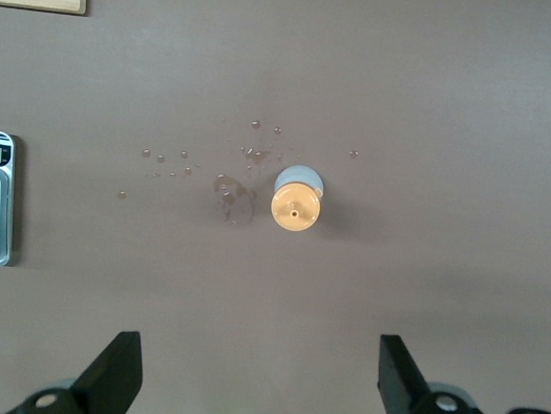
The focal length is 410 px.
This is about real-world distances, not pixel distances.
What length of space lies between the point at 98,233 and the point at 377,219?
16.68 inches

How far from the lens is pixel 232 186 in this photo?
0.60 meters

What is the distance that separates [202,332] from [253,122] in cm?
33.5

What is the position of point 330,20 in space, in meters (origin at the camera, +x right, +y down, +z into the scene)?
(0.076, -0.259, 0.552)

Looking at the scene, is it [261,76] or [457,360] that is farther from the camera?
[457,360]

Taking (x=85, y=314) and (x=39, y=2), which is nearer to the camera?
(x=39, y=2)

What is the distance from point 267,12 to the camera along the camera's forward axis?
0.56 meters

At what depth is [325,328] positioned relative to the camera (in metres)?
0.63

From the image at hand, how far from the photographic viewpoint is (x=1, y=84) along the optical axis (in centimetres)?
60.3

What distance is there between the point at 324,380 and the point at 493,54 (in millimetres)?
545

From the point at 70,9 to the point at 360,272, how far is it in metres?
0.56

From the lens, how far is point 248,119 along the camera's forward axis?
584 millimetres

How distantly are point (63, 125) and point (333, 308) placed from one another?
0.49 meters

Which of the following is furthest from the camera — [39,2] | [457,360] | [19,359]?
[19,359]

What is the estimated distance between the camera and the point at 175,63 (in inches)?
22.77

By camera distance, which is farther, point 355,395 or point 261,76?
point 355,395

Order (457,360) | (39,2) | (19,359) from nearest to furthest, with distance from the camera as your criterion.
(39,2), (457,360), (19,359)

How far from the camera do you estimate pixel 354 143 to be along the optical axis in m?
0.58

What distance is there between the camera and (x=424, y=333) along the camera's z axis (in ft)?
2.03

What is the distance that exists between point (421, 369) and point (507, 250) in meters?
0.23

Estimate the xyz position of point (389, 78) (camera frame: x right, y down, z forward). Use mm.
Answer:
(161, -181, 559)

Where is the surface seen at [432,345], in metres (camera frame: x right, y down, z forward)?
(0.243, 0.213, 0.621)

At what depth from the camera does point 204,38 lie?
1.868 ft
